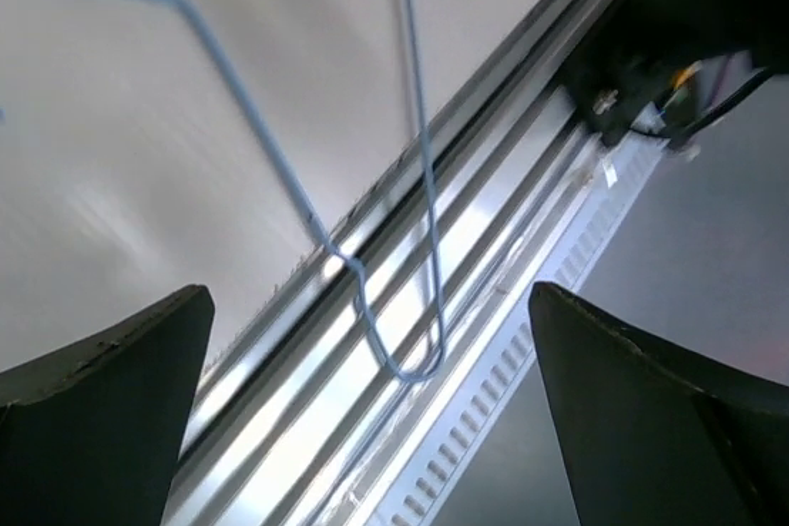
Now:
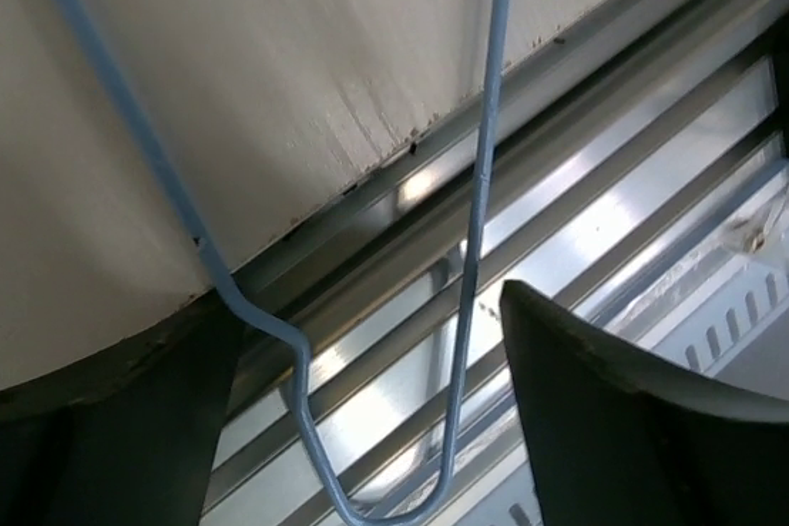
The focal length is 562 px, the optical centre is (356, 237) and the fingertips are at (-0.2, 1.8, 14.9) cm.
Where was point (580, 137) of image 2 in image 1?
[470, 150]
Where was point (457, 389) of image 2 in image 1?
[439, 302]
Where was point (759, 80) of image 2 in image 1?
[559, 98]
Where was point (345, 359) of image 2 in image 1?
[379, 289]
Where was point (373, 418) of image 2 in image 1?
[399, 322]
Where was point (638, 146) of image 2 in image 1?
[502, 148]
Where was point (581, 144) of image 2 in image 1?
[472, 153]
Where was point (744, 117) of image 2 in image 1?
[557, 119]
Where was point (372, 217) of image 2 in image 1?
[377, 212]
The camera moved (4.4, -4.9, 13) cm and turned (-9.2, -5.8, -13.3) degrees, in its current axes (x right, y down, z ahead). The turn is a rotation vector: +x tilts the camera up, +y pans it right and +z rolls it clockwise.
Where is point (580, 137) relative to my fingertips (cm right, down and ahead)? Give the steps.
Match in image 1: (470, 150)
Lens distortion: small
Corrected for the turn = (470, 150) rotated by (9.2, 5.8, 13.3) degrees = (565, 89)
Disparity in y = 89 − 137 = -48 px
Pixels from centre = 89 − 237 = -148 px
Depth = (focal length × move down − pixels from centre × move ahead) / disparity = (562 × (-4.9) − (-148) × 13) / (-48) = (-2753.8 − (-1924)) / (-48) = -829.8 / (-48) = 17.3 cm
Right of the camera ≈ 7.1 cm
Down from the camera ≈ -3.2 cm
From the fingertips = (right, down, depth) − fingertips = (7.1, -3.2, 17.3) − (-0.2, 1.8, 14.9) = (7.3, -5.0, 2.4) cm
If I closed now, would that point be between the fingertips? no
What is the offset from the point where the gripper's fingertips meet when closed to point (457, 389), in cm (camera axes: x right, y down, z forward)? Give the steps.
Match in image 1: (439, 302)
Lens distortion: small
Corrected for the turn = (439, 302) rotated by (9.2, 5.8, 13.3) degrees = (490, 237)
Disparity in y = 237 − 389 = -152 px
Pixels from centre = 237 − 237 = 0 px
Depth = (focal length × move down − pixels from centre × move ahead) / disparity = (562 × (-4.9) − 0 × 13) / (-152) = (-2753.8 − 0) / (-152) = -2753.8 / (-152) = 18.1 cm
Right of the camera = (x − centre x) × depth / focal length = (457 − 356) × 18.1 / 562 = 3.3 cm
Down from the camera = (y − centre y) × depth / focal length = (389 − 237) × 18.1 / 562 = 4.9 cm
From the fingertips = (right, down, depth) − fingertips = (3.3, 4.9, 18.1) − (-0.2, 1.8, 14.9) = (3.5, 3.1, 3.2) cm
If I closed now, would that point be between the fingertips? no
